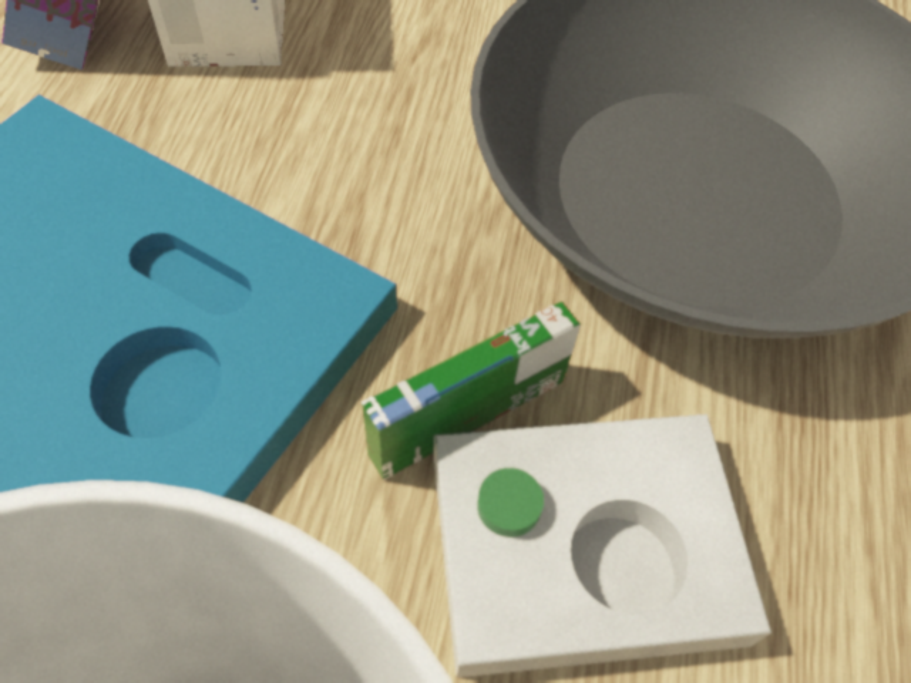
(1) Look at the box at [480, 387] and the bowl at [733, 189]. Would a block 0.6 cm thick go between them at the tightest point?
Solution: yes
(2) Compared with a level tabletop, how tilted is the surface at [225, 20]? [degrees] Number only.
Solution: 90
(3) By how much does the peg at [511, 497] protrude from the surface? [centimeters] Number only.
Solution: 0.6
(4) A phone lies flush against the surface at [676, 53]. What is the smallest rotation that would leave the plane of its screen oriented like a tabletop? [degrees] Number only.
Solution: 44
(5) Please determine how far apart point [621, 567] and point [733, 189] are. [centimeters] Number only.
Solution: 15.6
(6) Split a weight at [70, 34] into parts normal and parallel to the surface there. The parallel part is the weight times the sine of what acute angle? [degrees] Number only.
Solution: 90
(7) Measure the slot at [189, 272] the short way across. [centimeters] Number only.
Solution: 1.8
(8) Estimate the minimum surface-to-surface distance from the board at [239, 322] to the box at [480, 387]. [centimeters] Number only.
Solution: 2.3
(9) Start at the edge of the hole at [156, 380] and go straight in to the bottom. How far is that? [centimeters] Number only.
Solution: 1.2
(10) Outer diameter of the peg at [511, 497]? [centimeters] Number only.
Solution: 1.8
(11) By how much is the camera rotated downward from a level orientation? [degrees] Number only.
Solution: 58
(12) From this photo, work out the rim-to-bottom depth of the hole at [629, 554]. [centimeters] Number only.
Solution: 1.5
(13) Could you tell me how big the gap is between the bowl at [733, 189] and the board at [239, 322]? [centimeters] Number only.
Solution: 4.4
